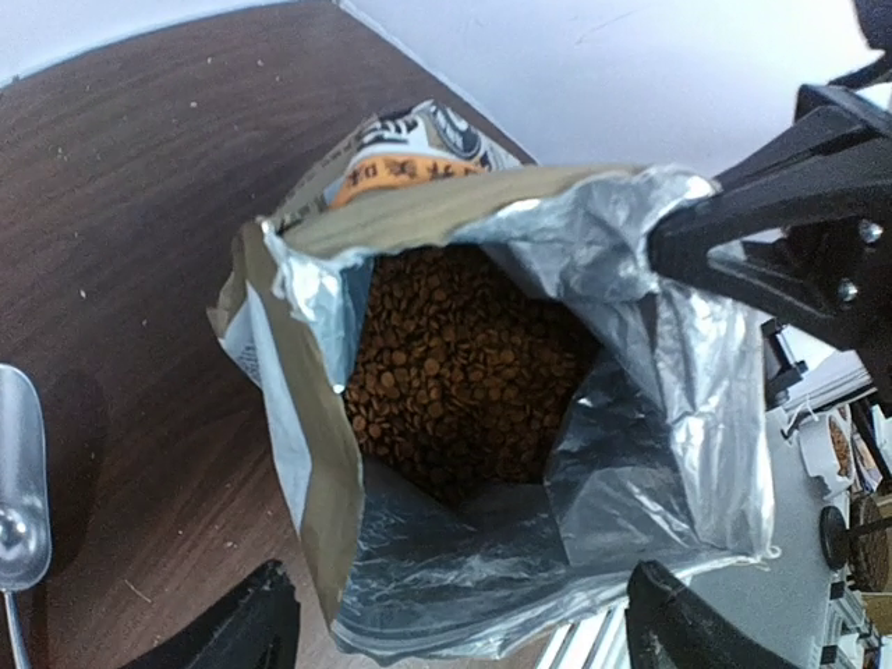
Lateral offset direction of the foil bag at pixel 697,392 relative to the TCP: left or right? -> I'm going with right.
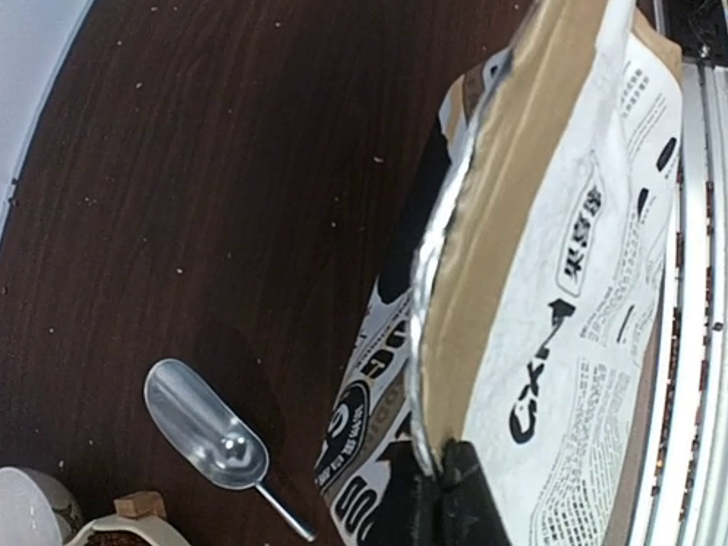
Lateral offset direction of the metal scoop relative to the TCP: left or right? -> I'm going with left.
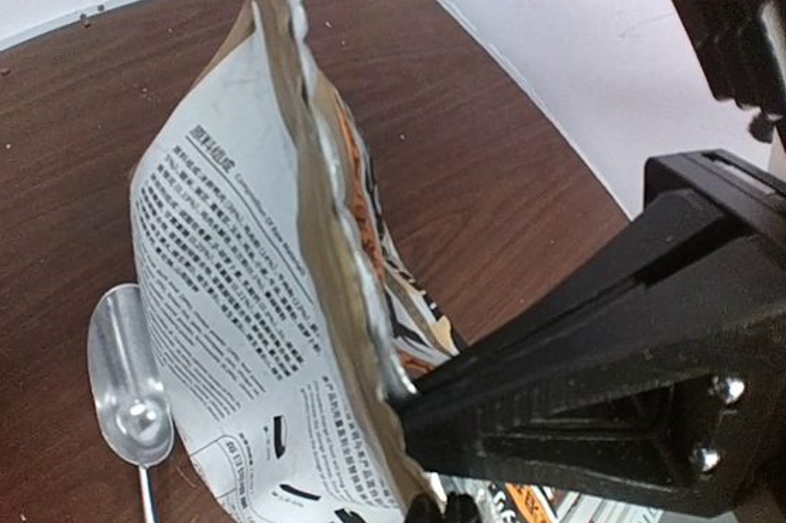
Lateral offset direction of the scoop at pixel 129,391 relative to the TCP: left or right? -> I'm going with left.
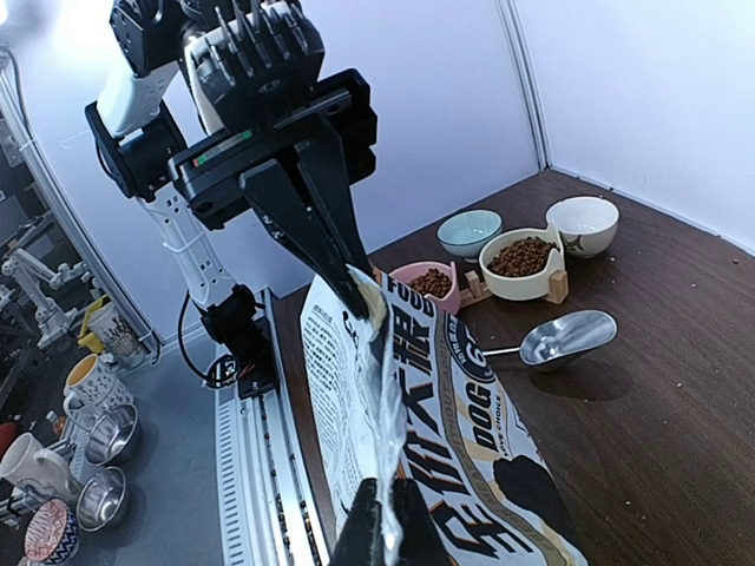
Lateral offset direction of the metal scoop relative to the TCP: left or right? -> I'm going with right.
